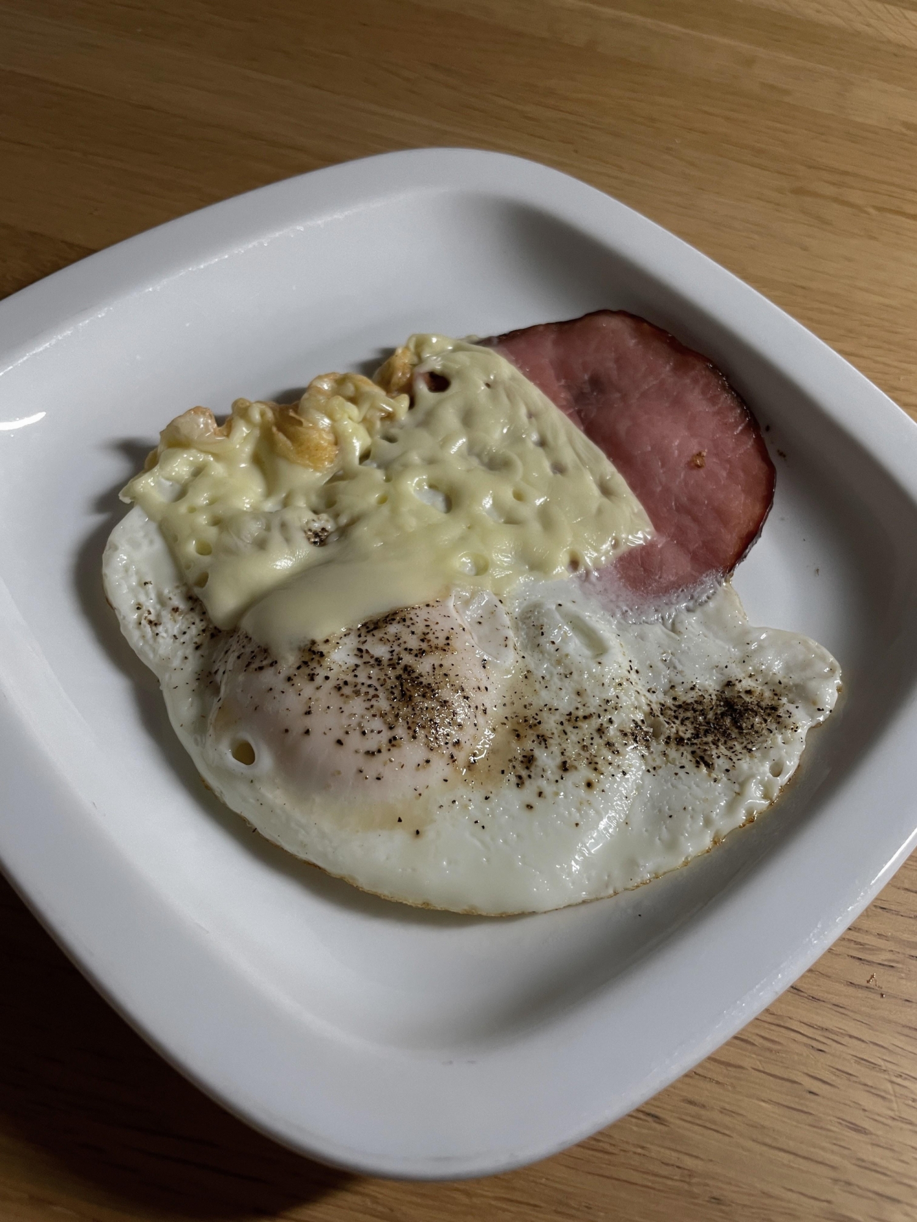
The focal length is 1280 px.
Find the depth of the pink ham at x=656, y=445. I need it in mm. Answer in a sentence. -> The pink ham at x=656, y=445 sits 271 millimetres from the camera.
